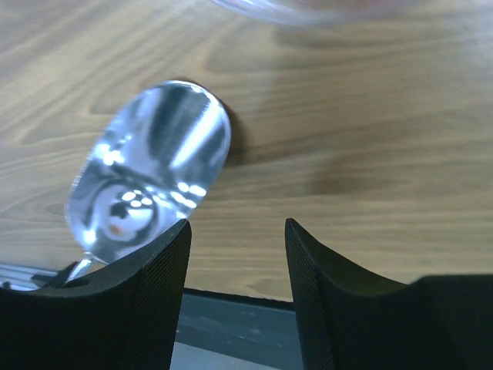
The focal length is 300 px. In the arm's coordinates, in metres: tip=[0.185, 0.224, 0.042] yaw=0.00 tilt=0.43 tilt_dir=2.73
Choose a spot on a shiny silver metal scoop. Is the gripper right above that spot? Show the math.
Shiny silver metal scoop: pixel (155, 163)
Spot straight below the gripper: (259, 187)
Offset right in the picture ≈ -0.054 m
Offset up in the picture ≈ 0.013 m
Picture right, in the arm's axes = (cos(yaw), sin(yaw)) = (cos(0.00), sin(0.00)) = (1.000, 0.000)
Picture up, in the arm's axes = (-sin(yaw), cos(yaw)) = (0.000, 1.000)
Move = offset right × picture right + offset up × picture up = -0.054 × (1.000, 0.000) + 0.013 × (0.000, 1.000) = (-0.054, 0.013) m
New position = tip + move = (0.185, 0.224) + (-0.054, 0.013) = (0.131, 0.237) m
Distance to move = √((-0.054)² + 0.013²) = 0.056 m
Lined up (within 0.02 m)? 0.056 ≥ 0.02, so no
